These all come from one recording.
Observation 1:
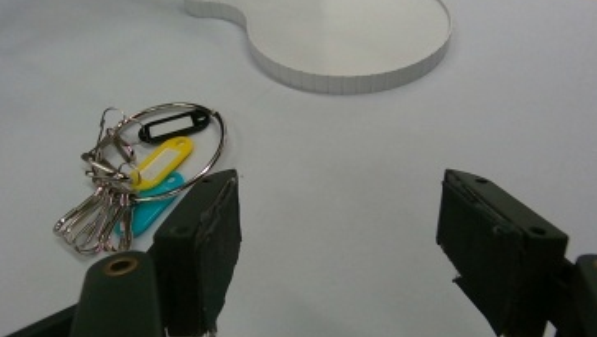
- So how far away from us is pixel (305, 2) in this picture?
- The depth is 32.5 cm.
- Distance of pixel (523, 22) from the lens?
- Depth: 30.0 cm.
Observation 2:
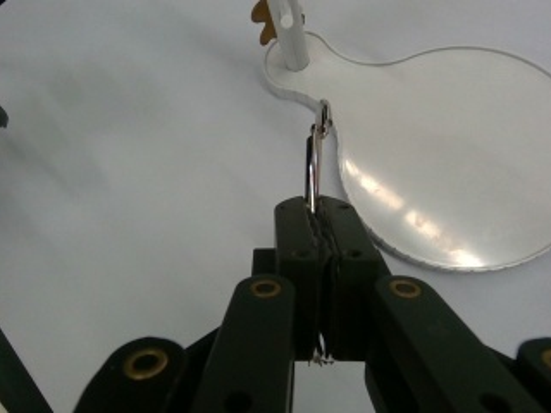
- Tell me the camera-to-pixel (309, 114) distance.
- Roughly 30.5 cm.
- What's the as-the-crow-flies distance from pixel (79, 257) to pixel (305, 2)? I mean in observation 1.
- 26.8 cm or so.
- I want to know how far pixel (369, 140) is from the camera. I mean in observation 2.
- I'd say 27.6 cm.
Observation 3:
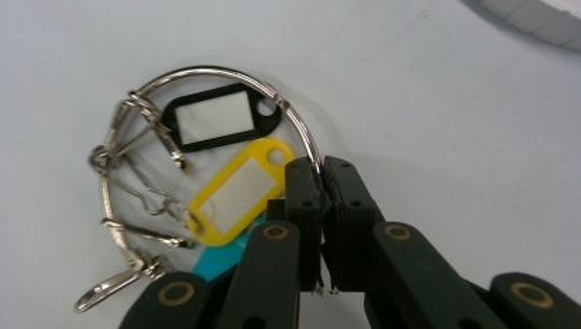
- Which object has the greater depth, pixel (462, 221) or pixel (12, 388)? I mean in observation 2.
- Pixel (12, 388) is further.
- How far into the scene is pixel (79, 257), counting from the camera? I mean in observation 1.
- I'd estimate 19.2 cm.
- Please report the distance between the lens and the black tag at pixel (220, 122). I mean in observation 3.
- Estimated at 11.6 cm.
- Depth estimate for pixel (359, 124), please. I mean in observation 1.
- It's roughly 23.8 cm from the lens.
